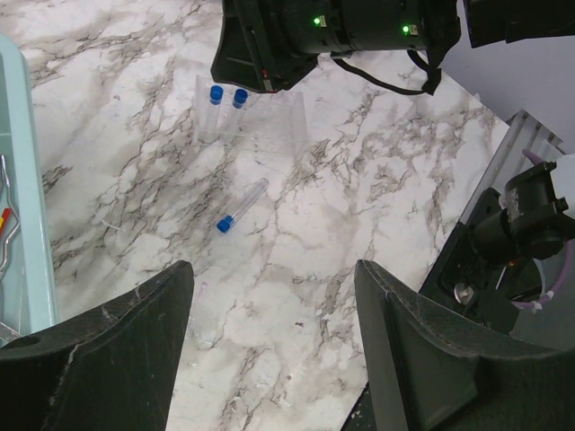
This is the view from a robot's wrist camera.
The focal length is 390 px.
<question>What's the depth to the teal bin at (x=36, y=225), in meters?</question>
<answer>About 0.228 meters</answer>
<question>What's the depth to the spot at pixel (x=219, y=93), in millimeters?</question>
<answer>About 385 millimeters</answer>
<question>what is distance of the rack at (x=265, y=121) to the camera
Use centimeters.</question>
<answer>About 50.0 centimeters</answer>
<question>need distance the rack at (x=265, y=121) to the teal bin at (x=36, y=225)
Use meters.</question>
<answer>About 0.322 meters</answer>
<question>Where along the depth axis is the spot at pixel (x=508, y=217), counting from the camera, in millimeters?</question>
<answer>About 452 millimeters</answer>
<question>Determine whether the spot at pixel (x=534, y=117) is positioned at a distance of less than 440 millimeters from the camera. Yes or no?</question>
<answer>No</answer>
